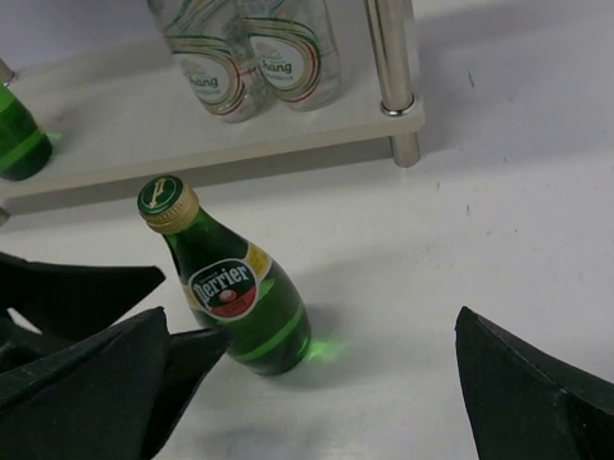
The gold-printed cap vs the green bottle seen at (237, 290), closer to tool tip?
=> Should be the gold-printed cap.
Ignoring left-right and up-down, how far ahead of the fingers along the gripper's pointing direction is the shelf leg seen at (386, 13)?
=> It's 260 millimetres.
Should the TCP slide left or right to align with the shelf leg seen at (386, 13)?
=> I'd say right.
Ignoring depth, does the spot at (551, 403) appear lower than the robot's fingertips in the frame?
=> Yes.
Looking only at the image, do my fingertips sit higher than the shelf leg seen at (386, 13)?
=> No.
